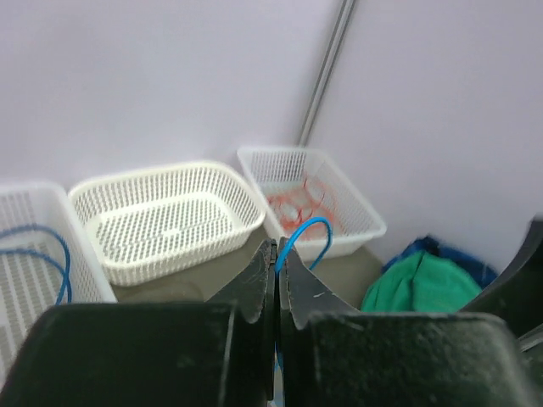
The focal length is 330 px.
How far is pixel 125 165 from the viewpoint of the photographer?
26.66 inches

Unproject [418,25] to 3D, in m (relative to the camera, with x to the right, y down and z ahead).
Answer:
(0.286, -0.359, 0.657)

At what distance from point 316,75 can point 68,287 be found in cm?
71.7

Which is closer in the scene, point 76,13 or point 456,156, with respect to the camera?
point 76,13

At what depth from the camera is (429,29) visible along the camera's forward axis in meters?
0.644

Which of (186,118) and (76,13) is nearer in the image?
(76,13)

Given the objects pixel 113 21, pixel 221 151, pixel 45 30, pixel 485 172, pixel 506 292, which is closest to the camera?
pixel 506 292

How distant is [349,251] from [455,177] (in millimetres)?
274

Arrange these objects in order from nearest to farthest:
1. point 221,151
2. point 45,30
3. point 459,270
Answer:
point 45,30
point 459,270
point 221,151

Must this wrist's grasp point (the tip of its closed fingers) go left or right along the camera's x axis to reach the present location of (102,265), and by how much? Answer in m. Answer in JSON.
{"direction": "left", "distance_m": 0.267}

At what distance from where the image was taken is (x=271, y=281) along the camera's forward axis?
95mm

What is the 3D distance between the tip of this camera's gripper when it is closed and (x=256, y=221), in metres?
0.521

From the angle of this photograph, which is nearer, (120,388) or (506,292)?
(120,388)

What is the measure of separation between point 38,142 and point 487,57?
0.790 m

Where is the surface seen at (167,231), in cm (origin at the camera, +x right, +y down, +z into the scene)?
(-22.9, 5.7, 70.1)

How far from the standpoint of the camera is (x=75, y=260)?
20.76 inches

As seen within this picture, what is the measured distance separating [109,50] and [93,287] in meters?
0.373

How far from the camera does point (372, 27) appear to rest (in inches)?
28.85

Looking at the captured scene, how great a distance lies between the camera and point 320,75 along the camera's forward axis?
842mm

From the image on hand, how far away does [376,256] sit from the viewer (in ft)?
2.669

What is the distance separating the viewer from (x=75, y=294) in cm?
52.4

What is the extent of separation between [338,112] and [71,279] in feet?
2.272

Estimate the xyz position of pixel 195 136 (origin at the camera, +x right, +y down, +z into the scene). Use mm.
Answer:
(-180, -150, 741)

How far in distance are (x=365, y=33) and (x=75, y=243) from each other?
72.5 cm

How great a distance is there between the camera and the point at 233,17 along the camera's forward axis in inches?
24.50

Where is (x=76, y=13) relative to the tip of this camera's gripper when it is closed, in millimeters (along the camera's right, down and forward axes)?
(-288, -295, 324)

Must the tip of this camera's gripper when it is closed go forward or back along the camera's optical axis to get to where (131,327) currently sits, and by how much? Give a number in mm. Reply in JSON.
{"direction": "back", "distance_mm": 116}
